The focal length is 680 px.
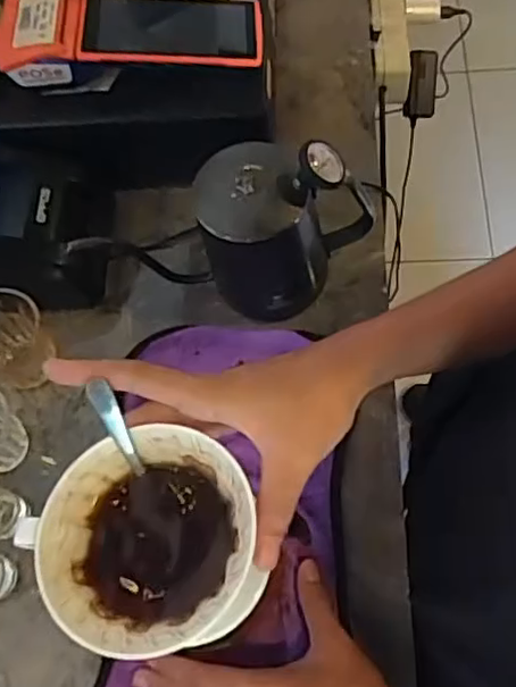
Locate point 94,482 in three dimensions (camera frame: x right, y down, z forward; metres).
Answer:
(-0.089, 0.076, 0.394)

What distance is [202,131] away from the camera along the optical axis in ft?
2.014

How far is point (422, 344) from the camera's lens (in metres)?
0.394

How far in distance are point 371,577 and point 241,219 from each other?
280mm

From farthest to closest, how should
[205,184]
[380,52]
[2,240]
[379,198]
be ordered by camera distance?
[380,52] > [379,198] > [2,240] > [205,184]

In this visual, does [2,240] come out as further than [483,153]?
No

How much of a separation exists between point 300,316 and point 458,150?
151.8cm

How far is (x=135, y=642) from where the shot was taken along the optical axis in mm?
354

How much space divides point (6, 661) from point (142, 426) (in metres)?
0.257

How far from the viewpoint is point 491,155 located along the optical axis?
186.4 centimetres

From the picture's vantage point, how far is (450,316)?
398 mm

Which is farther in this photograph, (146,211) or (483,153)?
(483,153)

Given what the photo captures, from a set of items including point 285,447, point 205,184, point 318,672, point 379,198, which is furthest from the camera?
point 379,198

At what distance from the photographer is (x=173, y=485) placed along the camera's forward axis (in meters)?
0.395

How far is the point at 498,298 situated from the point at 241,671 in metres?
0.289

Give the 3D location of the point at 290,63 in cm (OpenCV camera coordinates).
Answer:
(3.5, -30.0, 71.5)

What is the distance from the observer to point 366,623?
19.74 inches

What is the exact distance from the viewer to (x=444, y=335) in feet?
1.291

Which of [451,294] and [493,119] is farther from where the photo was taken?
[493,119]

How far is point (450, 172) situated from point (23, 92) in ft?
5.155

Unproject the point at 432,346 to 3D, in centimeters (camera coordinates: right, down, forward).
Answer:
(10.3, 0.2, 39.5)

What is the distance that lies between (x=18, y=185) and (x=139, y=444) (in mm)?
335

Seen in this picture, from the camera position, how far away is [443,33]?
81.9cm
